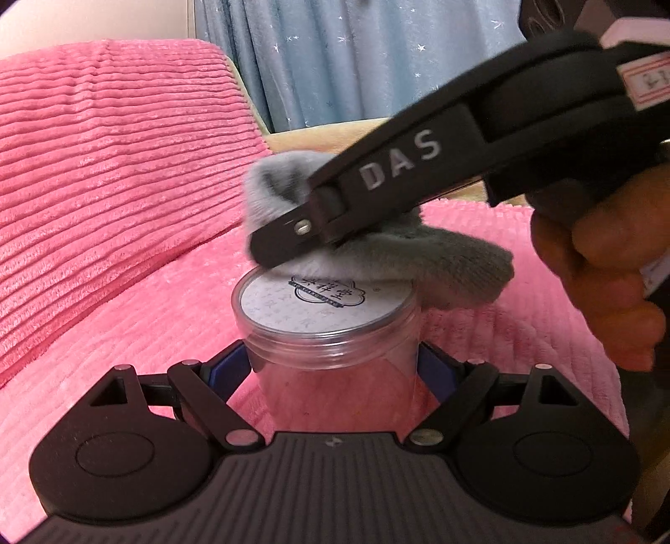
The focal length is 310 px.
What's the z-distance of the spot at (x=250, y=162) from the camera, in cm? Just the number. 57.6
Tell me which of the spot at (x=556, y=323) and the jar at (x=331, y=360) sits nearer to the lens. jar at (x=331, y=360)
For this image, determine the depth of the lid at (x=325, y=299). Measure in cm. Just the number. 11.9
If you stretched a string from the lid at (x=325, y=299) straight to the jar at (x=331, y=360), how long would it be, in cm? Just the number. 2.5
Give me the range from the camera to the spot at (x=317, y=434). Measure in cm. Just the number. 6.0
